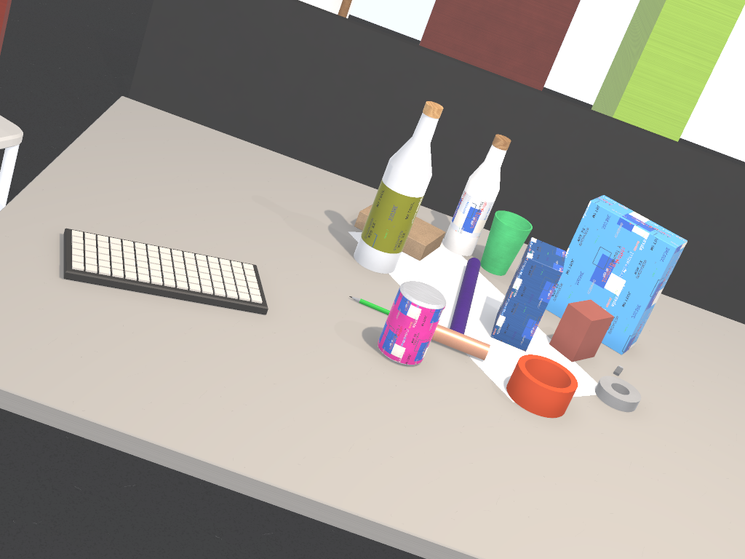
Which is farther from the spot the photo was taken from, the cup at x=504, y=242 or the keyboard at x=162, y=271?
cup

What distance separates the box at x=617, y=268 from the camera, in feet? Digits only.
6.8

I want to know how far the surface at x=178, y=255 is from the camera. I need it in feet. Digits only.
6.1

